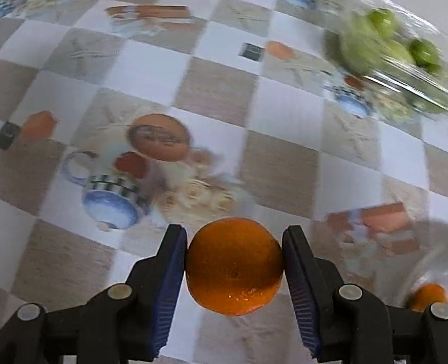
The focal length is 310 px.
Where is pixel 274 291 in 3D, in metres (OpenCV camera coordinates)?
(0.019, 0.043, 0.116)

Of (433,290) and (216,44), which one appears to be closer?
(433,290)

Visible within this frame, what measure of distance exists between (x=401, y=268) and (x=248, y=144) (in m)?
0.173

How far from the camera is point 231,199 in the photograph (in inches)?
9.14

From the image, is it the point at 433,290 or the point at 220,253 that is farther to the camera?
the point at 433,290

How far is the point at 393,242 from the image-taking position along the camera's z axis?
0.792ft

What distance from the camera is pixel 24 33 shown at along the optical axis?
0.832 ft

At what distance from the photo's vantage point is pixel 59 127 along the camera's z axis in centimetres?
22.7

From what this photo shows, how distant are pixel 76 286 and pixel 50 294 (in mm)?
20

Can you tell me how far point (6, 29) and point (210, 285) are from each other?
341 mm

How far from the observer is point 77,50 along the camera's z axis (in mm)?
256

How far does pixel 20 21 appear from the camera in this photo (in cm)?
25.8

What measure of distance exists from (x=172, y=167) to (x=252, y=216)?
0.070 m

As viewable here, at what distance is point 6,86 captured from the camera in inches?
8.99

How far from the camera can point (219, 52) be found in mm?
283

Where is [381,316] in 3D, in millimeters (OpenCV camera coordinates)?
(38, 34, 65)

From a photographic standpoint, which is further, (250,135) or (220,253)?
(250,135)

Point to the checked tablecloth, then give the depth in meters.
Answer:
(144, 78), 0.257 meters
